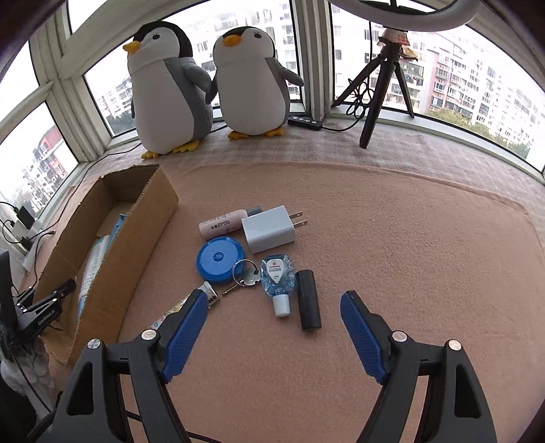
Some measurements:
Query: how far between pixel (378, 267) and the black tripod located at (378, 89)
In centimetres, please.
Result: Estimated: 27.3cm.
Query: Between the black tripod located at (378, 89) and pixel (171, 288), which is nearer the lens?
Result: Pixel (171, 288) is closest.
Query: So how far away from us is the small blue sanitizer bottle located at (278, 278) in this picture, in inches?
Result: The depth is 6.9in.
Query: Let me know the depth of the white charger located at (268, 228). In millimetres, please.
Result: About 201mm.
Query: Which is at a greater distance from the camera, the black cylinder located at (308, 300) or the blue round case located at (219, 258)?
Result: Probably the blue round case.
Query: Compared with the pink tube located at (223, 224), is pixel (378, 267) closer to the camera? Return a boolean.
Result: true
